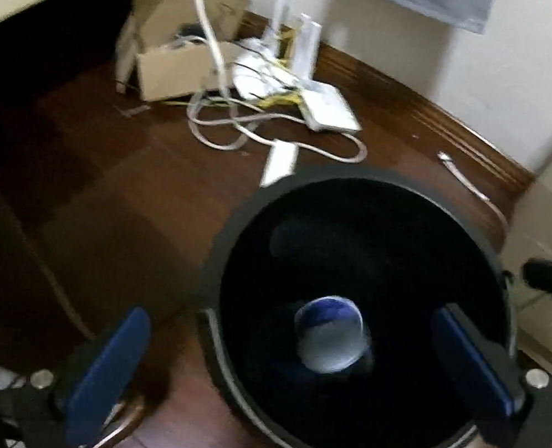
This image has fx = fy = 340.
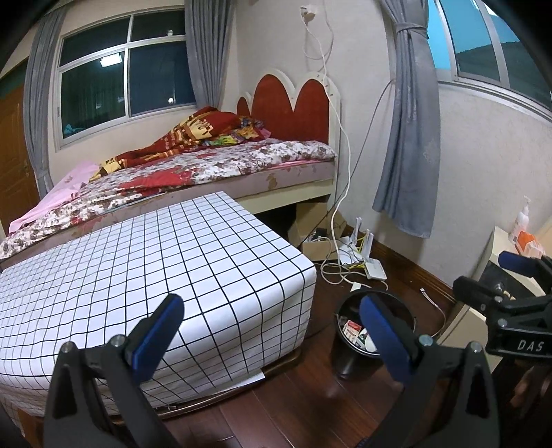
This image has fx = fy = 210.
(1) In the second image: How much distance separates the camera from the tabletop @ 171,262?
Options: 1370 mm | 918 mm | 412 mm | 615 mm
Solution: 412 mm
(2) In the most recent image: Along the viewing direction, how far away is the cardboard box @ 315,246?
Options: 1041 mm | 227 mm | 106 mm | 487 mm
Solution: 1041 mm
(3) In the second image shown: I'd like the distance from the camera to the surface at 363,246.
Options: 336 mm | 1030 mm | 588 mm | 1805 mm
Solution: 1030 mm
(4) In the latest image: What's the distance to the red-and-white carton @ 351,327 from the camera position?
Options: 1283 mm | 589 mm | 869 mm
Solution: 589 mm
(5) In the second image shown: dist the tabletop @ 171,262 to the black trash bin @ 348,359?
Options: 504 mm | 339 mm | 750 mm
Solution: 504 mm
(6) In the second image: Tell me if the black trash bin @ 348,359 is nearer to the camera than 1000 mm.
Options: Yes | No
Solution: Yes
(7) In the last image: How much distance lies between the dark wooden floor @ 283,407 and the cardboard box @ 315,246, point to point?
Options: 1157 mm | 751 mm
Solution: 751 mm
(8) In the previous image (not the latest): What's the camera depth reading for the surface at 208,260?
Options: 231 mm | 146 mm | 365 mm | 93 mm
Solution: 231 mm
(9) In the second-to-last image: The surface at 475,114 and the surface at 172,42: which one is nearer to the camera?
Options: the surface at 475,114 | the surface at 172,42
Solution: the surface at 475,114
